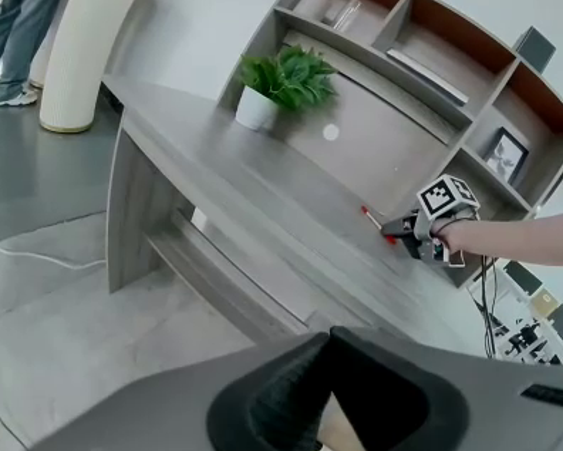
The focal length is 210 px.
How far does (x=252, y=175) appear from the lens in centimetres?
33.5

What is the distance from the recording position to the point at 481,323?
1.069ft

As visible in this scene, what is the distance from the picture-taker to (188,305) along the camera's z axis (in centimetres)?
85.5

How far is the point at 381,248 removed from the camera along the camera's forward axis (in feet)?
1.235

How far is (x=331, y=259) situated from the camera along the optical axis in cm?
25.8

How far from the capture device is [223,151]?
0.355 metres

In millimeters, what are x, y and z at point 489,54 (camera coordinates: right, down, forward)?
(498, -441, 287)

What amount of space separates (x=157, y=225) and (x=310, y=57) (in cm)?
71.0

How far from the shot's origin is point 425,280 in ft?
1.171

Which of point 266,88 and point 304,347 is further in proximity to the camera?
point 266,88

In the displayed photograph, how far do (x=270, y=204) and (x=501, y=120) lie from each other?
26.22 inches

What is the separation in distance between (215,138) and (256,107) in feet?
0.735

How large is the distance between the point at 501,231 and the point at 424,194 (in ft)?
0.480

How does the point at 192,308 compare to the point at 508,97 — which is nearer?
the point at 508,97

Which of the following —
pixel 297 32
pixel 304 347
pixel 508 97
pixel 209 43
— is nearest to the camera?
pixel 304 347

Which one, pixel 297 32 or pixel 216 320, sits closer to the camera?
pixel 297 32

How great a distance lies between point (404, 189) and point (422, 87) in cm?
28.8

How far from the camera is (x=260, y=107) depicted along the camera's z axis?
21.16 inches

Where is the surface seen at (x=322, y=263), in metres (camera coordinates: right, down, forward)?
(0.046, 0.045, 0.241)

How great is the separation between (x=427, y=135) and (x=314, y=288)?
0.541m

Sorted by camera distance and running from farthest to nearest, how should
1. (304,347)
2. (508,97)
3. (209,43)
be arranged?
(209,43)
(508,97)
(304,347)

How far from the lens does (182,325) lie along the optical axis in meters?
0.777

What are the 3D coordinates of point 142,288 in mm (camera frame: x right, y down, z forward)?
(-564, 248, 808)
